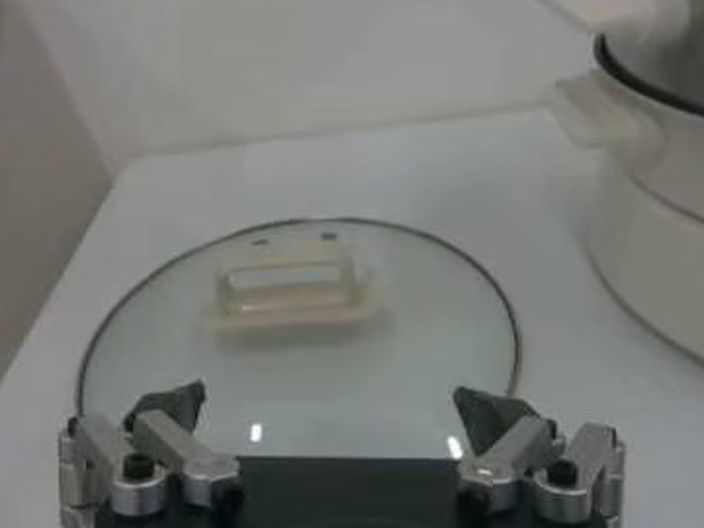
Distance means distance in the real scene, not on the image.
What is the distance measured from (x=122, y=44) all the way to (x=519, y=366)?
0.493 m

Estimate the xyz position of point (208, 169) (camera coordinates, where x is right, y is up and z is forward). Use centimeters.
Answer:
(-14.6, 9.6, 63.9)

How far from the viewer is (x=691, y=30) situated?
289 mm

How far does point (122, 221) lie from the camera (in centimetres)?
57.1

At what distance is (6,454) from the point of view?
367 mm

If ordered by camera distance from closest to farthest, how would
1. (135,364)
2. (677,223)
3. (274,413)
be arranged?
(677,223) → (274,413) → (135,364)

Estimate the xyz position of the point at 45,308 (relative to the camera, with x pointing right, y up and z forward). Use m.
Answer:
(-0.234, -0.034, 0.476)

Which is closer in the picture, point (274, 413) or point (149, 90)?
point (274, 413)

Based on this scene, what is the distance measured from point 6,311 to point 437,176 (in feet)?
1.940

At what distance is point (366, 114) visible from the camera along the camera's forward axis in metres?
0.677

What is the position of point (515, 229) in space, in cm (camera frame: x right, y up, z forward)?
(12.4, 2.7, 50.2)

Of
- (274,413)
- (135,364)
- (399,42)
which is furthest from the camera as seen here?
(399,42)

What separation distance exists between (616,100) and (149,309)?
0.330m

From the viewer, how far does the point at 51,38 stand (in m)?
0.617

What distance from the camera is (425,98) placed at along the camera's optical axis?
2.198ft

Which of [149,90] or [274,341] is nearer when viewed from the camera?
[274,341]

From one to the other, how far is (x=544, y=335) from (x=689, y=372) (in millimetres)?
79

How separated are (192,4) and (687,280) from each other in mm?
493

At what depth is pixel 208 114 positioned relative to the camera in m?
0.670

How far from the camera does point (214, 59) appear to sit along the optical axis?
63.7cm

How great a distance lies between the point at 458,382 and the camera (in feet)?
1.245

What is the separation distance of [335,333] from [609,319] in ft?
0.561

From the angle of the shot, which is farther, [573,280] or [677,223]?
[573,280]
